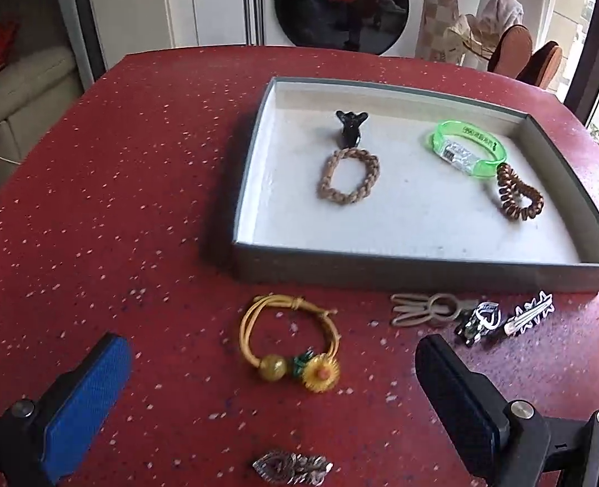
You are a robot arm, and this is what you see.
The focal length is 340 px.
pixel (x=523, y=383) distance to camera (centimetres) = 16.2
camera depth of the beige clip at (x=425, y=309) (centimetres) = 19.2
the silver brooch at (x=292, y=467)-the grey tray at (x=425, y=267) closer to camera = silver brooch
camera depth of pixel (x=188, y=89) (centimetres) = 36.6
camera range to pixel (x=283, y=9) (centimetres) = 104.6
